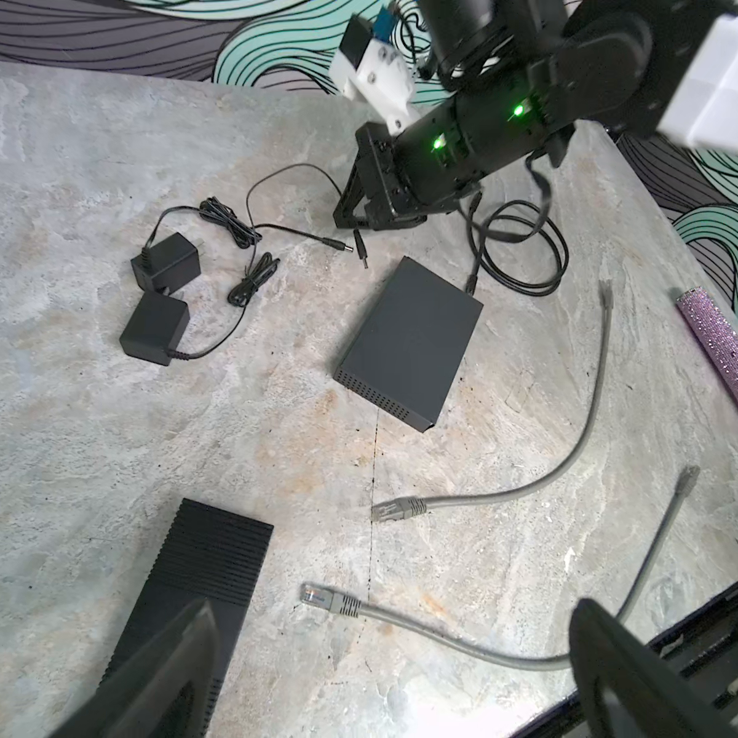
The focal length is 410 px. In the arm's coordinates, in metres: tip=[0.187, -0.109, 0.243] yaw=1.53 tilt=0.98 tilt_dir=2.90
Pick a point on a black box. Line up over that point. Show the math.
Black box: at (398, 367)
Where the gripper would land: (291, 618)
Offset right in the picture: about 0.077 m
Offset up in the picture: about 0.195 m
Picture right, in the arm's axes = (cos(yaw), sin(yaw)) = (cos(1.53), sin(1.53)) = (0.041, 0.999)
Picture up, in the arm's axes = (-sin(yaw), cos(yaw)) = (-0.999, 0.041)
Move = offset right * picture right + offset up * picture up = 0.077 * (0.041, 0.999) + 0.195 * (-0.999, 0.041) = (-0.192, 0.085) m
Goal = tip + move = (0.187, -0.109) + (-0.192, 0.085) = (-0.005, -0.024) m
Length of the move = sqrt((-0.192)^2 + 0.085^2) = 0.210 m
Lined up already (within 0.02 m)? 0.210 >= 0.02, so no
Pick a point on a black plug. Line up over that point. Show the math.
Black plug: at (165, 267)
Where the gripper would land: (291, 618)
Offset right in the picture: about -0.135 m
Offset up in the picture: about 0.249 m
Picture right, in the arm's axes = (cos(yaw), sin(yaw)) = (cos(1.53), sin(1.53)) = (0.041, 0.999)
Picture up, in the arm's axes = (-sin(yaw), cos(yaw)) = (-0.999, 0.041)
Move = offset right * picture right + offset up * picture up = -0.135 * (0.041, 0.999) + 0.249 * (-0.999, 0.041) = (-0.254, -0.125) m
Goal = tip + move = (0.187, -0.109) + (-0.254, -0.125) = (-0.067, -0.234) m
Length of the move = sqrt((-0.254)^2 + (-0.125)^2) = 0.283 m
Lined up already (within 0.02 m)? 0.283 >= 0.02, so no
